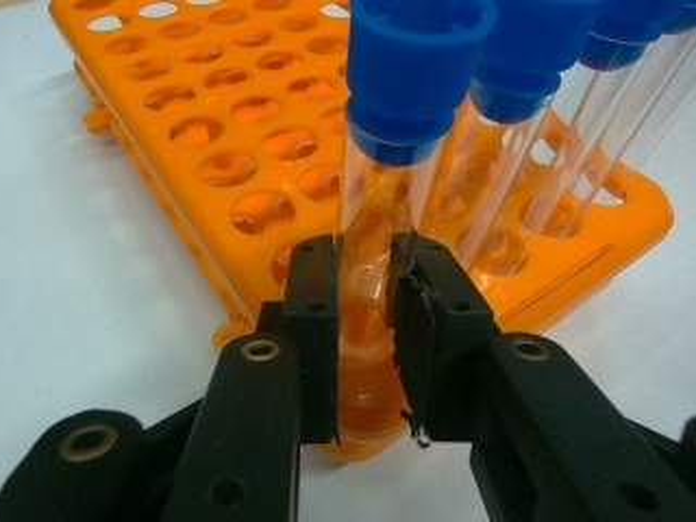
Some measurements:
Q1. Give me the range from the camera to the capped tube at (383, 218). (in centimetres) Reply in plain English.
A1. The range from the camera to the capped tube at (383, 218) is 7.4 centimetres.

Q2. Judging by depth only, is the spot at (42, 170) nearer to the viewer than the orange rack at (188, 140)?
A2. no

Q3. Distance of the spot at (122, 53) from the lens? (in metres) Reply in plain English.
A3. The range from the camera to the spot at (122, 53) is 0.186 metres.

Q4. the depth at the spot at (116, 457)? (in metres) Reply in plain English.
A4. In camera coordinates, the spot at (116, 457) has a depth of 0.055 metres.

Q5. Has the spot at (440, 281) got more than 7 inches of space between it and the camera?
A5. no

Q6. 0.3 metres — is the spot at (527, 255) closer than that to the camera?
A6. yes

